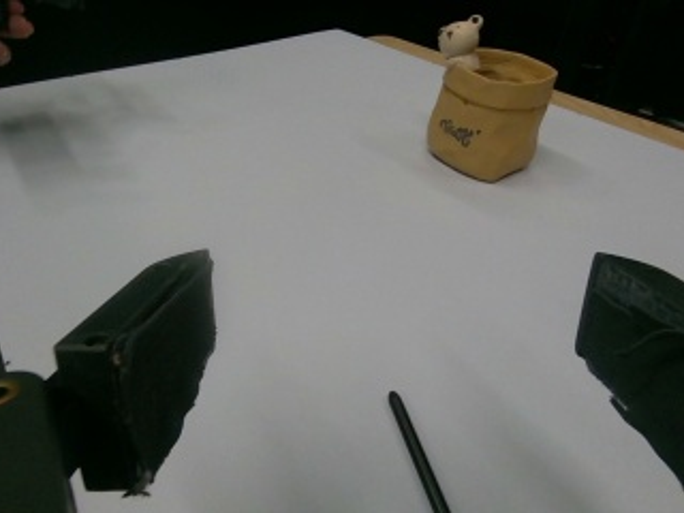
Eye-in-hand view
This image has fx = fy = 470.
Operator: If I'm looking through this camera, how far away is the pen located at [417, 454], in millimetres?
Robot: It's about 180 millimetres away.
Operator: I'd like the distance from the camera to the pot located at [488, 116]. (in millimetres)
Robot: Around 320 millimetres.
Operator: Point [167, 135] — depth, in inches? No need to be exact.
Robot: Point [167, 135] sits about 16 inches away.
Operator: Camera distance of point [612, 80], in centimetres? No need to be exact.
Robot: 159 centimetres from the camera.
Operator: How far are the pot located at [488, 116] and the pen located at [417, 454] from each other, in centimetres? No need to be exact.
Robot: ~24 centimetres
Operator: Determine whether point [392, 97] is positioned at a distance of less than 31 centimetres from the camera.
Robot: no
